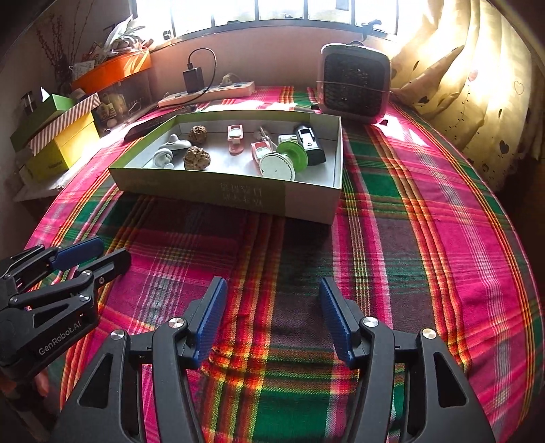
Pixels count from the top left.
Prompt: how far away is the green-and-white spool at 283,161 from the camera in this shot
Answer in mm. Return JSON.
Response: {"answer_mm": 164}

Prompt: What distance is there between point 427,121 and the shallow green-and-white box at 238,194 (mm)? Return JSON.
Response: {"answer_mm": 518}

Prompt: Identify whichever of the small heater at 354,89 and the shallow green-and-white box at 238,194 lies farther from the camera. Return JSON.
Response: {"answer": "small heater"}

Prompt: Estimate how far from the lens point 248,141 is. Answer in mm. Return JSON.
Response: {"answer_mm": 248}

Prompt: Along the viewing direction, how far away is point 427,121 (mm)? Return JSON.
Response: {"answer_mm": 358}

